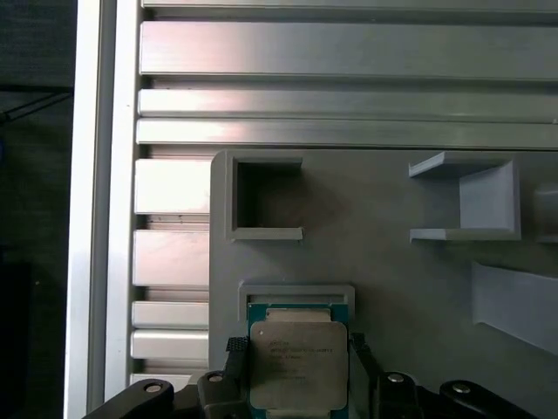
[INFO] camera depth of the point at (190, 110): 0.196 m
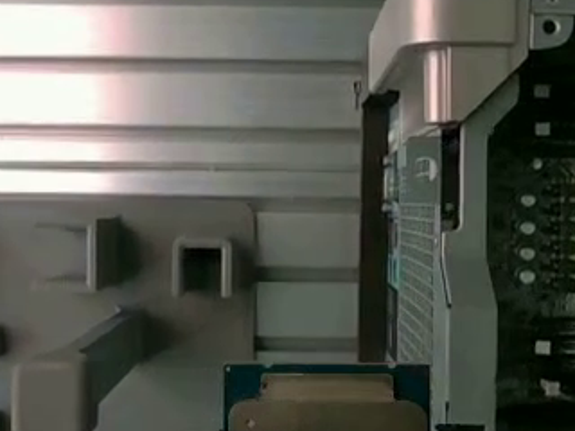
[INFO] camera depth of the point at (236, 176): 0.411 m
